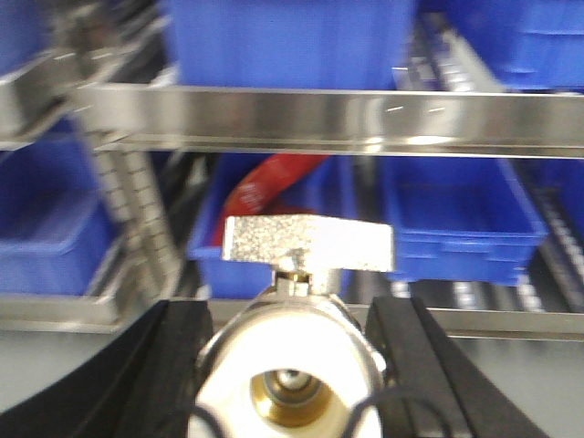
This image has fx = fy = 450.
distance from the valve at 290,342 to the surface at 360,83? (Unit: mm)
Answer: 597 millimetres.
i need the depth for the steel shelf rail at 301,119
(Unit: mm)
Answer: 654 millimetres.
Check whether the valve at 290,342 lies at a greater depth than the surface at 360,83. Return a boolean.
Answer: False
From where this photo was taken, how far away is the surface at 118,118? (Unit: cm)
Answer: 68.3 centimetres.
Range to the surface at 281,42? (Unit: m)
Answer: 0.626 metres.
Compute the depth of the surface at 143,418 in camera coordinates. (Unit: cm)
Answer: 7.9 centimetres.
